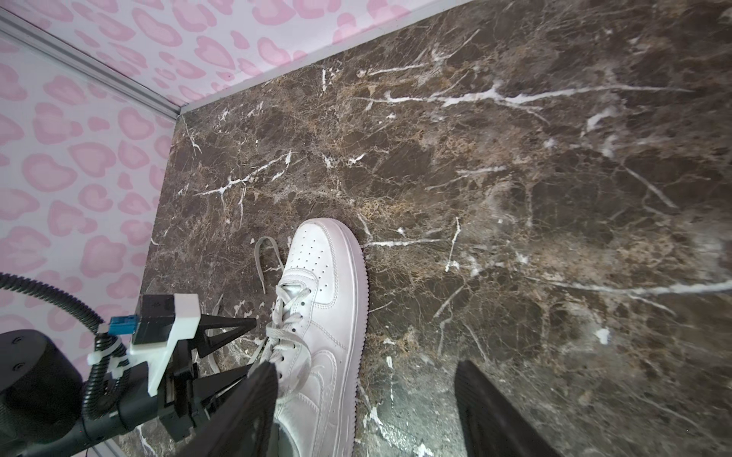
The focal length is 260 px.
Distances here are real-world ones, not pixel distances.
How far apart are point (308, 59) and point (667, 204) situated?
48.3 cm

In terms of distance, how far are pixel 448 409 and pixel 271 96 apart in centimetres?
52.2

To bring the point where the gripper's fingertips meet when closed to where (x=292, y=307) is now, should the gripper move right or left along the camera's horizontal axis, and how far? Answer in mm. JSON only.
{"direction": "left", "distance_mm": 73}

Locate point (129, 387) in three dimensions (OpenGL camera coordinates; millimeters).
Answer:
(-229, -144, -249)

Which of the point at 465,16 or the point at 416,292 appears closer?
the point at 416,292

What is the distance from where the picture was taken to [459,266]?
0.870ft

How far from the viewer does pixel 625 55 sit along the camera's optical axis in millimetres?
227

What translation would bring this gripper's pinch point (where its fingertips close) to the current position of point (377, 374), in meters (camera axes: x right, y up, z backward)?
(0.016, -0.102, -0.193)

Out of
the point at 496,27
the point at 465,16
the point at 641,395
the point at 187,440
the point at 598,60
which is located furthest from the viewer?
the point at 187,440

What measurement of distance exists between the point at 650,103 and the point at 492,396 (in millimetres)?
284

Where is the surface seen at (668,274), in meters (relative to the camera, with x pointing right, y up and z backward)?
(0.229, -0.032, -0.192)

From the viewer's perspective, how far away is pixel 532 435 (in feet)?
0.20

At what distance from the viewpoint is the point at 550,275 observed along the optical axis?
8.92 inches

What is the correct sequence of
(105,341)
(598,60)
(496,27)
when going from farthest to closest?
(496,27)
(598,60)
(105,341)

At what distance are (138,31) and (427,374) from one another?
709 millimetres

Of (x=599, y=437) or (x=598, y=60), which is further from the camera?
(x=598, y=60)

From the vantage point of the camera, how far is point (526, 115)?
0.26 meters

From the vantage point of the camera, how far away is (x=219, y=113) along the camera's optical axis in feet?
1.83

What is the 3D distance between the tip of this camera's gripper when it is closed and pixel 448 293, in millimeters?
193

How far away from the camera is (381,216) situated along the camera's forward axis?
0.32 metres

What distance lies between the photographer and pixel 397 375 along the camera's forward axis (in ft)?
0.91

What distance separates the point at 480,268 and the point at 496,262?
15 millimetres

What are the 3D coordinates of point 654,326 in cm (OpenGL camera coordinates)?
(21.7, -6.8, -19.1)

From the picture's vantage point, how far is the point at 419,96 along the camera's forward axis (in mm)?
322

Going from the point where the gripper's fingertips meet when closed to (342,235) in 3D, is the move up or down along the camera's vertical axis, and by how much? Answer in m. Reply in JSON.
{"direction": "up", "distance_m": 0.043}

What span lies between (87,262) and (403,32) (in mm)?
790

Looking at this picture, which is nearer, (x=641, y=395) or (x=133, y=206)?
(x=641, y=395)
